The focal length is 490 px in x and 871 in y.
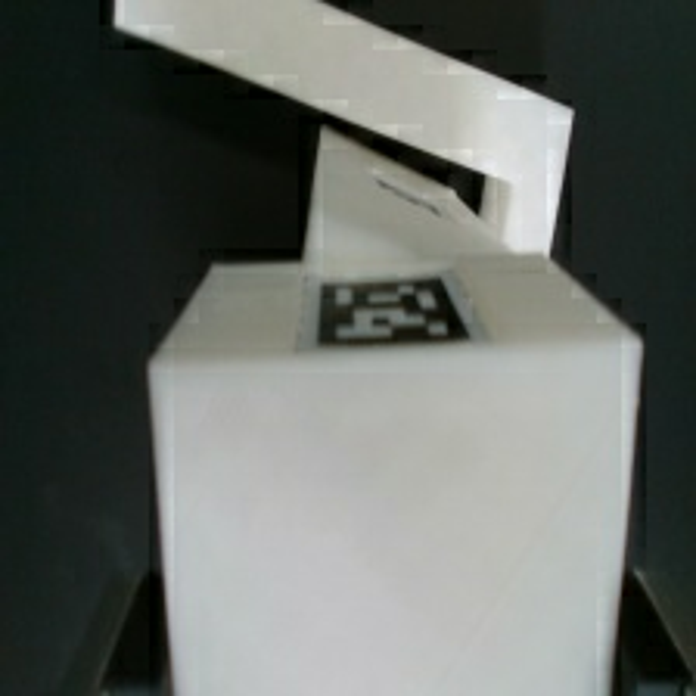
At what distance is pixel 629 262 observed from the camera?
23.4cm

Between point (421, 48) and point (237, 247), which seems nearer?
point (421, 48)

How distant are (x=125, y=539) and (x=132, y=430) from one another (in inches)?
1.27

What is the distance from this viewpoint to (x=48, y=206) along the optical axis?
209mm

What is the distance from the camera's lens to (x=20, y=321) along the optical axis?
0.216 metres

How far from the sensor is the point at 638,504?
25.7 cm

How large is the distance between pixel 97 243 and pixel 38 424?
0.057 m

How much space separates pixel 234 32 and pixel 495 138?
0.100m

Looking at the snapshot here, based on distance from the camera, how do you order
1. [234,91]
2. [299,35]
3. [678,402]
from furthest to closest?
[678,402] → [234,91] → [299,35]

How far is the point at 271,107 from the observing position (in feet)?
0.685

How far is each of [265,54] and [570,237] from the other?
0.478 feet

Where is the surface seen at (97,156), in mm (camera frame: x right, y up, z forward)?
(-107, 44, 207)

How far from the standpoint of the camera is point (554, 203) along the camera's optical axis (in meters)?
0.198

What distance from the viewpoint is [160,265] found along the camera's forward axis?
216 mm

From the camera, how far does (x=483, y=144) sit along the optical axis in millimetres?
190

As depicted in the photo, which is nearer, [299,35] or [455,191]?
[299,35]

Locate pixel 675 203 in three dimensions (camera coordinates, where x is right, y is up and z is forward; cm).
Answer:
(15.1, 3.7, 23.1)

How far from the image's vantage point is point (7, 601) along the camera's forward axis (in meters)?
0.238

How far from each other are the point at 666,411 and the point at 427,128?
159 mm

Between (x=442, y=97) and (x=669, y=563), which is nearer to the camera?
(x=442, y=97)

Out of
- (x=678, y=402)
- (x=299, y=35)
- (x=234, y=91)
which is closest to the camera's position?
(x=299, y=35)

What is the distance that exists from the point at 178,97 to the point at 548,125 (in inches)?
5.89

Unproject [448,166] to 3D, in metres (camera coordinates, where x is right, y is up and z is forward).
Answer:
(0.042, 0.044, 0.216)
